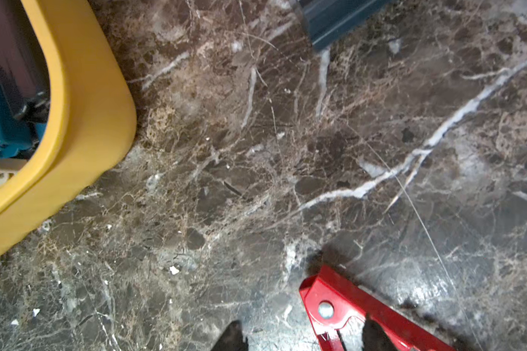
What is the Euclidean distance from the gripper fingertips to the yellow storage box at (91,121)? 0.163 m
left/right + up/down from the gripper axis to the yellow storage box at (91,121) left by 0.126 m and up by 0.052 m
